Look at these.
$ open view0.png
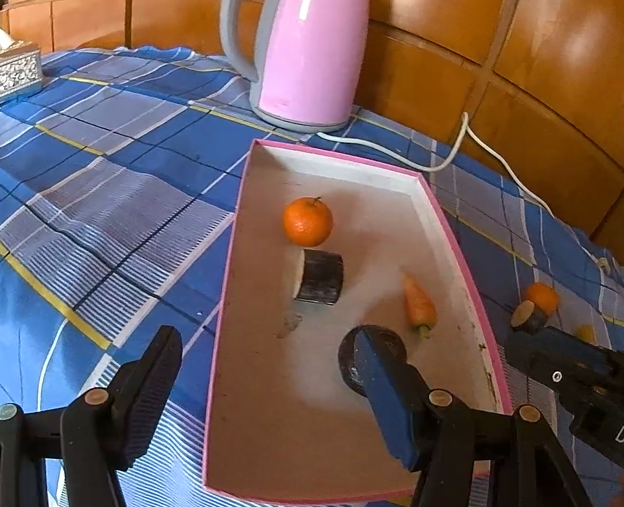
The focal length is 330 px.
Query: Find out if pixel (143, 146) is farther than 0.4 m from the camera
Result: No
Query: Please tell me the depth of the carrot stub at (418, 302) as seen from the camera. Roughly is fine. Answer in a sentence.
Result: The carrot stub at (418, 302) has a depth from the camera of 0.23 m.
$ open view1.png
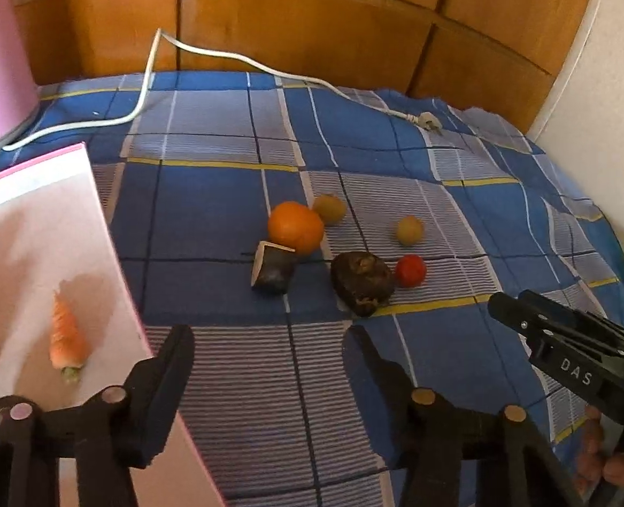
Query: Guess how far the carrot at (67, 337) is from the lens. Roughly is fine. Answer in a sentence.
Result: The distance between the lens and the carrot at (67, 337) is 0.14 m.
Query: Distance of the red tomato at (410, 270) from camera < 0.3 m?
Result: Yes
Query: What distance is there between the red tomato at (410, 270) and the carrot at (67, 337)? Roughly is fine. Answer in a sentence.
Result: The red tomato at (410, 270) and the carrot at (67, 337) sit about 0.24 m from each other.
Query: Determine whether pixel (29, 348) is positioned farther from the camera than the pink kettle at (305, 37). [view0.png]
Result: No
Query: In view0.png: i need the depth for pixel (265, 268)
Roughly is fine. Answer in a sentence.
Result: The camera is separated from pixel (265, 268) by 0.24 m.
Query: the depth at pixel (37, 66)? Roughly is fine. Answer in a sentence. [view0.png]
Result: The distance between the lens and pixel (37, 66) is 0.35 m.
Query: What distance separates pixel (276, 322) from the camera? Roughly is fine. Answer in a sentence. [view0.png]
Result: By my estimate, pixel (276, 322) is 0.21 m from the camera.
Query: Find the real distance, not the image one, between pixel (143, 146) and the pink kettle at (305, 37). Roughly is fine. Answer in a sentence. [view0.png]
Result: The estimated distance from the pink kettle at (305, 37) to pixel (143, 146) is 0.23 m.
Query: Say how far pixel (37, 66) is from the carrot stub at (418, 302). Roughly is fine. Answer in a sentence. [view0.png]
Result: The segment joining pixel (37, 66) and the carrot stub at (418, 302) has a length of 0.66 m.
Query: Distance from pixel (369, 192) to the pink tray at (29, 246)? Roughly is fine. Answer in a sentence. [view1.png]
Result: The actual distance between the pink tray at (29, 246) and pixel (369, 192) is close to 0.31 m.
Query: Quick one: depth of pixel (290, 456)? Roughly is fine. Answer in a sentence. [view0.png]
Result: Pixel (290, 456) appears at a camera distance of 0.15 m.
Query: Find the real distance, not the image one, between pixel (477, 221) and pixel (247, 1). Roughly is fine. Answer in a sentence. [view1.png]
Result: The 3D distance between pixel (477, 221) and pixel (247, 1) comes to 0.41 m.
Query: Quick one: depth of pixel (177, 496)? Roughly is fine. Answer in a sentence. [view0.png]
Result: The camera is separated from pixel (177, 496) by 0.13 m.
